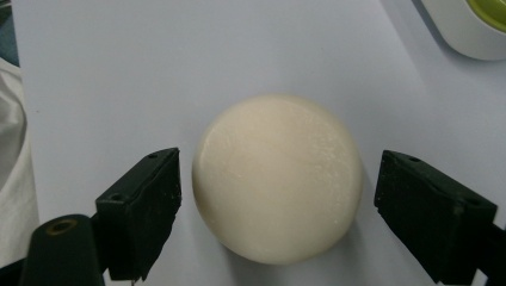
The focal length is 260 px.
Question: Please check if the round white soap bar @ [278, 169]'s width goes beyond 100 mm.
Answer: No

